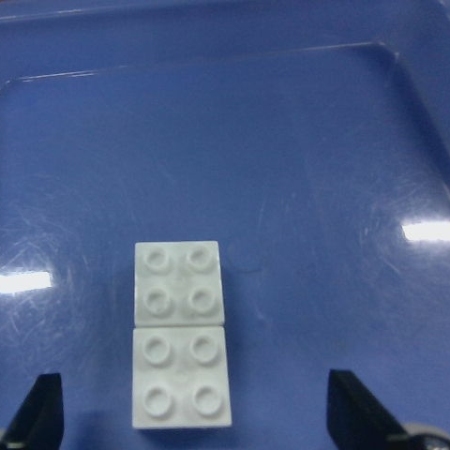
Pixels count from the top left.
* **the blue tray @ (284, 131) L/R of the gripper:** right
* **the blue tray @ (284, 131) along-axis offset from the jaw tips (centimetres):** 6.4
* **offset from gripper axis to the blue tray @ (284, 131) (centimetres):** right: 4.9, up: 10.0
